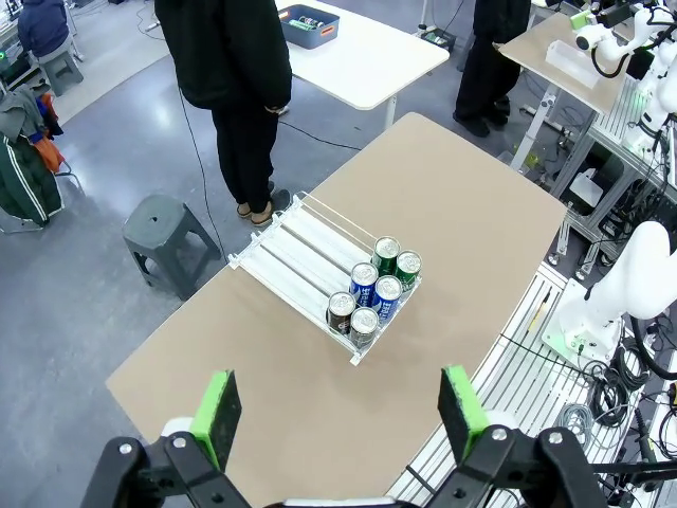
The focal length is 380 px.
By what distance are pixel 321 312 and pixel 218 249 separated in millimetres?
1190

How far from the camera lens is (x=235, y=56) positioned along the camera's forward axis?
1.033 metres

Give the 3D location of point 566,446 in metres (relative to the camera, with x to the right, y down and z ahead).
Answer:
(0.069, 0.058, 0.092)

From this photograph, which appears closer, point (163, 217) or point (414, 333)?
point (414, 333)

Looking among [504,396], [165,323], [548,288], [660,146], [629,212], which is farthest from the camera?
[629,212]

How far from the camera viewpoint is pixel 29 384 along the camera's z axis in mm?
1451

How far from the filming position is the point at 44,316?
5.438ft

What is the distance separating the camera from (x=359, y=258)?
0.893 meters

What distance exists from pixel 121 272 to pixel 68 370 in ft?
2.020

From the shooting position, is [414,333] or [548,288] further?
[548,288]

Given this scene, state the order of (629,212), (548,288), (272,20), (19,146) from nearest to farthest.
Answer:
(272,20) → (548,288) → (19,146) → (629,212)

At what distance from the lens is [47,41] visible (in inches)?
85.55

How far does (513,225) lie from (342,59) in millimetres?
903

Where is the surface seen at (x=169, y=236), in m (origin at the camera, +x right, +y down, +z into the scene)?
(-0.705, -0.080, 1.460)

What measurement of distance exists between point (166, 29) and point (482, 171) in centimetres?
111.7

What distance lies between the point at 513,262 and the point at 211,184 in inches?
70.54

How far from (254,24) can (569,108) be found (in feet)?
9.634

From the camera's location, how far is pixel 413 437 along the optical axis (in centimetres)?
69.8

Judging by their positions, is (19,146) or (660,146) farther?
(19,146)

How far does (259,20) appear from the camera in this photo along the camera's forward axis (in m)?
0.928

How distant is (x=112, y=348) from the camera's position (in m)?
1.616

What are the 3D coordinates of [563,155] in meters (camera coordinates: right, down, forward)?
(1.642, -0.744, 2.409)

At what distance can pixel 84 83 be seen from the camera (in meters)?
2.782
